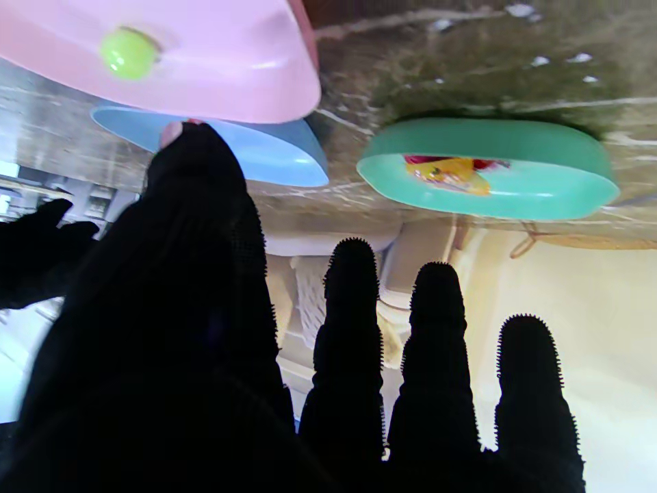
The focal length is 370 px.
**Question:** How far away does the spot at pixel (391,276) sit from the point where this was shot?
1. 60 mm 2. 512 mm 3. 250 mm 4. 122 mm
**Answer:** 2

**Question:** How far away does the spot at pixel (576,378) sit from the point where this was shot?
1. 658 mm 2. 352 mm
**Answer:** 2

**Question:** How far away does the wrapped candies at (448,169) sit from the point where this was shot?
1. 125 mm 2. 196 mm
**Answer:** 2

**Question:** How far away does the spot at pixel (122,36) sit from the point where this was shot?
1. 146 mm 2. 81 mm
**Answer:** 1

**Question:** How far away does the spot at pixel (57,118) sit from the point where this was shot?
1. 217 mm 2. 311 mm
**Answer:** 2

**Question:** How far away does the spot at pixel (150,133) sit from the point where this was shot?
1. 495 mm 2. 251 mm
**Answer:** 2

